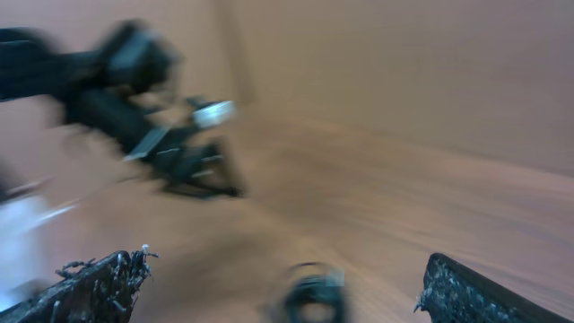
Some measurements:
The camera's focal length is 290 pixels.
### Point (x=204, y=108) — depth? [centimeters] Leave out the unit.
37.3

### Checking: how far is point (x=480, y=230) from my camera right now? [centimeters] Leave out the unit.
47.6

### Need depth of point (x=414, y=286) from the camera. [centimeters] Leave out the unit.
42.7

